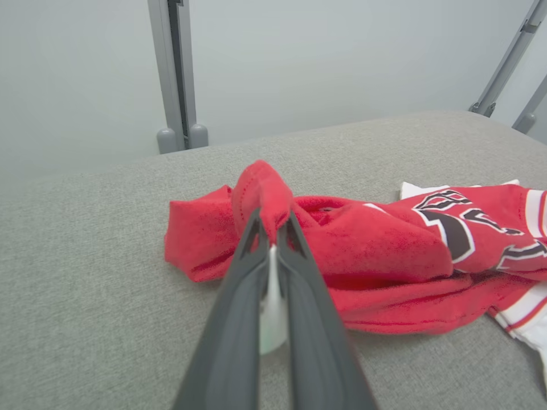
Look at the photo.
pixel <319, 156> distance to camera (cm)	34
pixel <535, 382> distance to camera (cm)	17
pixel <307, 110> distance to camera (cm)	72
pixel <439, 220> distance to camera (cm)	16
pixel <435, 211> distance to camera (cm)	18
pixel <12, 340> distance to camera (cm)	16
